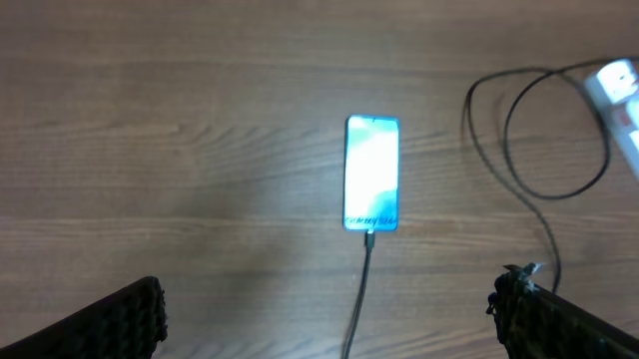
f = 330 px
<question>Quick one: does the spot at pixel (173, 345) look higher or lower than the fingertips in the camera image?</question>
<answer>Lower.</answer>
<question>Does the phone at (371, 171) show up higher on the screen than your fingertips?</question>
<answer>Yes.</answer>
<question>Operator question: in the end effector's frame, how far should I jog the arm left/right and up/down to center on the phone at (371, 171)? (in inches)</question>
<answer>2.8 inches right / 4.5 inches down.</answer>
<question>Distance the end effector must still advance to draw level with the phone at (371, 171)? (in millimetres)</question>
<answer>339 millimetres.</answer>
